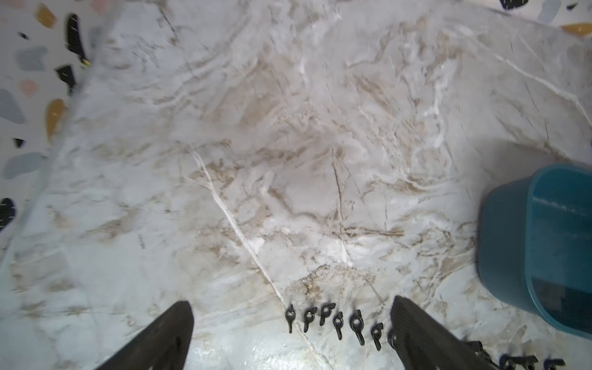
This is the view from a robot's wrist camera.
Q1. Does reaching the teal storage box seen at [529, 253] mean moving the hand left or right?
A1. right

Q2. Could you estimate how far the teal storage box seen at [529, 253] is from the camera? (in inches) Leave out the unit.
A2. 8.2

